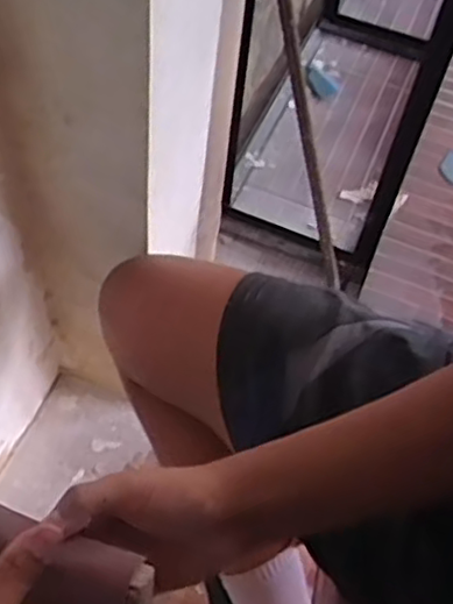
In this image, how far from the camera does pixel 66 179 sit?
719mm

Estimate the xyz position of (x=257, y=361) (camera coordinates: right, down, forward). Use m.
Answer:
(0.026, 0.048, 0.612)

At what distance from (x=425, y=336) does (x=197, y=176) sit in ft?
1.183

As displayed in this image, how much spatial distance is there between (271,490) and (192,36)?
1.519 ft

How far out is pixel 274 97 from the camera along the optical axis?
1.524 meters

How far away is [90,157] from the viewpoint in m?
0.683

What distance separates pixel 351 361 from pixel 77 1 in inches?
13.74

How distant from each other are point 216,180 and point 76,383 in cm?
38.1

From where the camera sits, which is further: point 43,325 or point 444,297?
point 444,297

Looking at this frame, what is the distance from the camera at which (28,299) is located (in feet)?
2.977

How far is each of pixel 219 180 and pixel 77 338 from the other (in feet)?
0.983

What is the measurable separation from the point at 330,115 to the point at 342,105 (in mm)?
45

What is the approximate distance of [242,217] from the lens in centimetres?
132.5

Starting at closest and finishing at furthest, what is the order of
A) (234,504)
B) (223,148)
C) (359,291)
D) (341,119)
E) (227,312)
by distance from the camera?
(234,504) < (227,312) < (223,148) < (359,291) < (341,119)

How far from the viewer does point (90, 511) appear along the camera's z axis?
16.17 inches

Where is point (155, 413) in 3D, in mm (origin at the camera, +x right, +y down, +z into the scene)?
(-70, 108, 726)

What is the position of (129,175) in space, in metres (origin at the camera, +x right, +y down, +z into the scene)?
(-0.092, -0.121, 0.684)

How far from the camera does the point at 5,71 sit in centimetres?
62.1

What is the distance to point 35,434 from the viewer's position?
1105 millimetres

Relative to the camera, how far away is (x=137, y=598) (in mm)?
386

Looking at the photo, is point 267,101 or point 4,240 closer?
point 4,240

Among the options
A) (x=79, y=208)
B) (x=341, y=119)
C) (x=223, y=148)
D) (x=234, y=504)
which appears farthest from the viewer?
(x=341, y=119)

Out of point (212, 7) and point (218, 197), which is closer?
point (212, 7)
